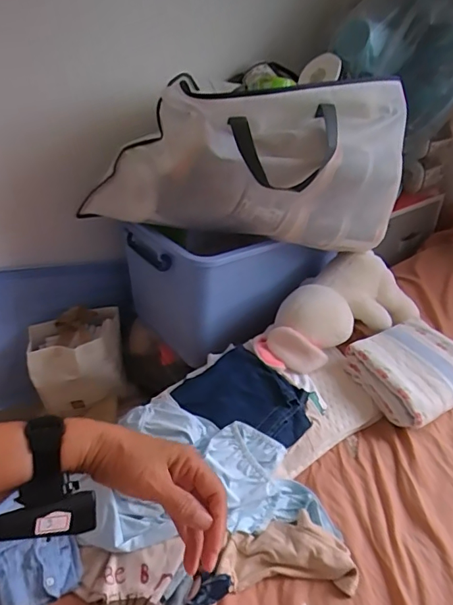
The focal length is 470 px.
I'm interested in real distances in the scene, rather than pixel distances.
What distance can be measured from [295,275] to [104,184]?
1.512 feet

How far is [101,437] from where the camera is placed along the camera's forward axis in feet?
1.242

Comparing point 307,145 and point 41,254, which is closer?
point 307,145

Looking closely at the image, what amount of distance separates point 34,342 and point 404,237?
1.036 metres

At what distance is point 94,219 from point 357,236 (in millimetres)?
549

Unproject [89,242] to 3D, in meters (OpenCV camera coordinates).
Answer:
(-0.310, -0.135, 1.065)

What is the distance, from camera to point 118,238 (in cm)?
105.5

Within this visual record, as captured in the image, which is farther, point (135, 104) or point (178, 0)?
point (135, 104)

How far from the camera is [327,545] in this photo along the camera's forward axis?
0.688 m

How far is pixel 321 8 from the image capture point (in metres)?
1.184

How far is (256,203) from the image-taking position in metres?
0.858

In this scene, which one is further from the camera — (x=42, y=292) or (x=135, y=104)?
(x=42, y=292)

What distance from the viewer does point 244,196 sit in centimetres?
84.4

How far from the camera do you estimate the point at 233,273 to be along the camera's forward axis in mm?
1012

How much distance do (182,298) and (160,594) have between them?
1.897 ft

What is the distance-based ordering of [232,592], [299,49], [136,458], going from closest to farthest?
[136,458], [232,592], [299,49]

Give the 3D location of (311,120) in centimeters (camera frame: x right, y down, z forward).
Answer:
(15.7, -33.3, 86.5)

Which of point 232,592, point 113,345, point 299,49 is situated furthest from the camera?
point 299,49

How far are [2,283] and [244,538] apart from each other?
2.430 feet

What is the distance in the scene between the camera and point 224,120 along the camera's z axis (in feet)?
2.655

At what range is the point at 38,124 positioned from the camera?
2.404 feet

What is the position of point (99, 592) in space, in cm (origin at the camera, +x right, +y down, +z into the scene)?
(-17.9, 41.0, 66.5)

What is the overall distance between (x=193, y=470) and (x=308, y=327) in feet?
2.005
